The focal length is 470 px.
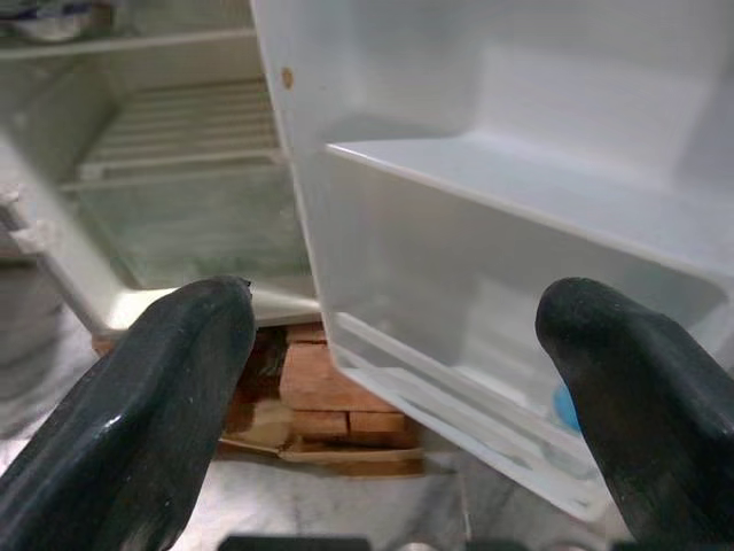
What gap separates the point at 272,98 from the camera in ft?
1.208

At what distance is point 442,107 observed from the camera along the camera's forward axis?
36.8 cm

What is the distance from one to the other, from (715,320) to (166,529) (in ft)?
1.095

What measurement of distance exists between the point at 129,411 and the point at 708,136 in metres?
0.333

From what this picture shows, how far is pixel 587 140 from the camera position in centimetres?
31.9

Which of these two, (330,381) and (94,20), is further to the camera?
(330,381)

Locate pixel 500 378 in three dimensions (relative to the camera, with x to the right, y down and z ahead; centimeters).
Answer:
(15.7, 12.1, 55.9)

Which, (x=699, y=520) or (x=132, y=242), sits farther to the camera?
(x=132, y=242)

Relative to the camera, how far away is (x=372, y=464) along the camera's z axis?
0.832 m

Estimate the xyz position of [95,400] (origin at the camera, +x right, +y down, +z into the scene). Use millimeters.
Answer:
(-35, 16, 59)

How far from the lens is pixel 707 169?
28.3cm

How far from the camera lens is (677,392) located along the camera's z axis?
63 mm

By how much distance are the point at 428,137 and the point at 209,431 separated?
33.8 cm

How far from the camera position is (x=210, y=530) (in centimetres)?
78.2

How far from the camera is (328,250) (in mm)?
486

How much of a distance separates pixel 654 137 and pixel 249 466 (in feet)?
2.679

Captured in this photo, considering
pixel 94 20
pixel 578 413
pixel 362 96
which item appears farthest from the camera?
pixel 94 20

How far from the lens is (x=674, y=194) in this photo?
11.70 inches

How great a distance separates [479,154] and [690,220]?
0.484 ft

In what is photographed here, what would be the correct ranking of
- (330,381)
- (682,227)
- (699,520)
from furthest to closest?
(330,381) → (682,227) → (699,520)

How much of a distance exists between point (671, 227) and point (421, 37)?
218 mm

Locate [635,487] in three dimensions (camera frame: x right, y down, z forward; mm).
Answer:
(42, 33, 73)

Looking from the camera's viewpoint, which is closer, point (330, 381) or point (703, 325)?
point (703, 325)
